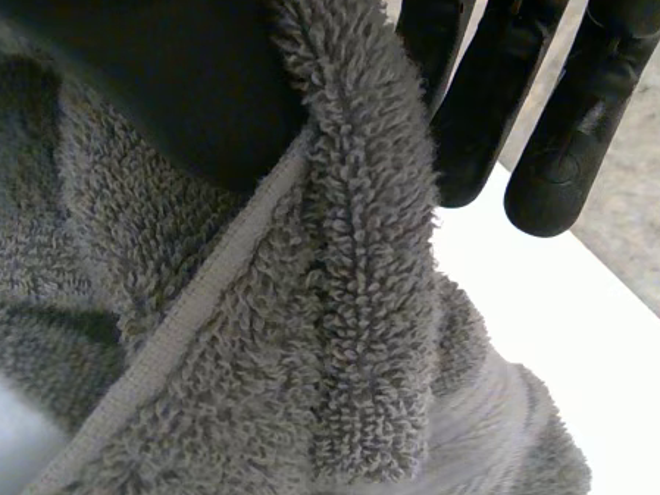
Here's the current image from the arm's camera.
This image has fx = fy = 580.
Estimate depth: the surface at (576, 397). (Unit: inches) The depth is 15.9 inches.
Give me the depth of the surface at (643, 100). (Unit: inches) 21.2 inches, roughly.
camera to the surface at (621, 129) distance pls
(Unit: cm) The camera is 55.4 centimeters from the surface at (621, 129).
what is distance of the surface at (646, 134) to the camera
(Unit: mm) It's roughly 541 millimeters from the lens.
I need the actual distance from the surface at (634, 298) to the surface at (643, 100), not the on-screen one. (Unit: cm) roughly 19.5 centimeters
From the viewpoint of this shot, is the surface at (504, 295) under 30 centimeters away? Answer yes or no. No.
